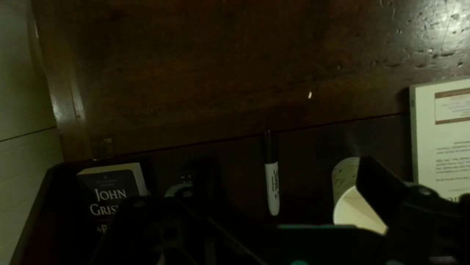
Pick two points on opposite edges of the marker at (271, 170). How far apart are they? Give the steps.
Real span: about 13.3 cm
Edges: (268, 130), (275, 215)
Apparent span = sqrt((275 - 268)^2 + (215 - 130)^2) = 85 px
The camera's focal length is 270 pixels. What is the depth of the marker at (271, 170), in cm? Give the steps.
Depth = focal length * real span / apparent span = 270 * 13.3 / 85 = 42.2 cm
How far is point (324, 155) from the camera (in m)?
0.387
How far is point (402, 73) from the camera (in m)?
0.345
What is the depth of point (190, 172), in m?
0.408
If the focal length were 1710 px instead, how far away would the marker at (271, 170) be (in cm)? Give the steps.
Depth = focal length * real span / apparent span = 1710 * 13.3 / 85 = 267.6 cm
